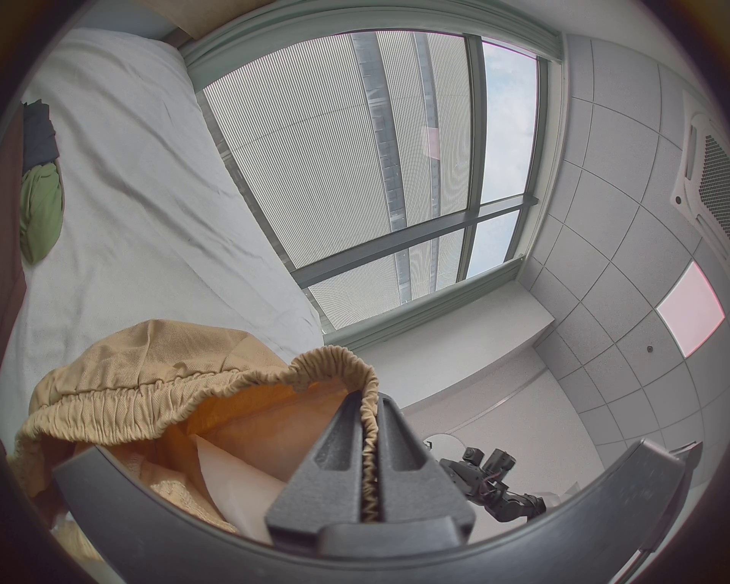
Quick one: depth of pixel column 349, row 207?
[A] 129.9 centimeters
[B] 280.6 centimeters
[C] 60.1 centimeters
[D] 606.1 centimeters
[A] 129.9 centimeters
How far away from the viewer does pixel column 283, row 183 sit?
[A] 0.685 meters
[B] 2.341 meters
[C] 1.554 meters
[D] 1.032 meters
[D] 1.032 meters
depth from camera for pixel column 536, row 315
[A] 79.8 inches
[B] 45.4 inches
[A] 79.8 inches
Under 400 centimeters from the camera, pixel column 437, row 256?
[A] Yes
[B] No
[A] Yes
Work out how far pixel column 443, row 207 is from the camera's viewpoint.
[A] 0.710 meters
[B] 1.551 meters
[B] 1.551 meters
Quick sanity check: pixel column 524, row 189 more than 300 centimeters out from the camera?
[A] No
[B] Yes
[A] No
